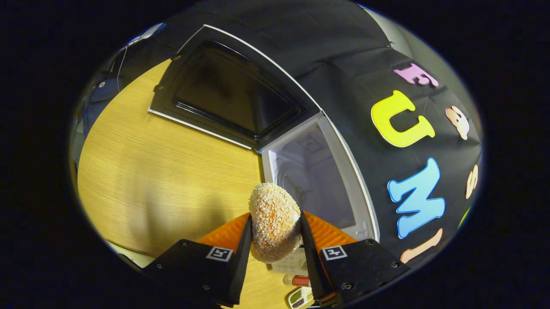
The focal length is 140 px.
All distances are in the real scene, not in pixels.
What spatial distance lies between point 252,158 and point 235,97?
8.39 inches

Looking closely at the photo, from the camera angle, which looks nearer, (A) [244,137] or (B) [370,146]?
(A) [244,137]

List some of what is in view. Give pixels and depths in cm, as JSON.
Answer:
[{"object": "food", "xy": [274, 221], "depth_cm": 11.4}]

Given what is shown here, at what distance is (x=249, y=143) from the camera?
38.3 cm

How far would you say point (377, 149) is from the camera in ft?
1.735

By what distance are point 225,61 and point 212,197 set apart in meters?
0.292

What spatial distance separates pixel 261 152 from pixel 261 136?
2.45 inches

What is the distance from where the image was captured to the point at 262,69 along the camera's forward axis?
7.40 inches

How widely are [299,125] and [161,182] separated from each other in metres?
0.333

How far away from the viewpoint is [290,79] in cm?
21.3

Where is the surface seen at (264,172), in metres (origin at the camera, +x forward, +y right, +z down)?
(0.391, -0.032, 0.050)

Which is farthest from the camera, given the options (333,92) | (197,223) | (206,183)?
(333,92)

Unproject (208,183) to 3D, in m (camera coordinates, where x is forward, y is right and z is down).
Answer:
(0.263, -0.142, 0.063)

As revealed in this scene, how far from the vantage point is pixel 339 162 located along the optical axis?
9.60 inches

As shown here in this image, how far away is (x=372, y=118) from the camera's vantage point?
1.820ft

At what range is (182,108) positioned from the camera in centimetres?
23.0

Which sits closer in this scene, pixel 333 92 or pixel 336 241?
pixel 336 241

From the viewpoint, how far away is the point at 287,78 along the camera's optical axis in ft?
0.694
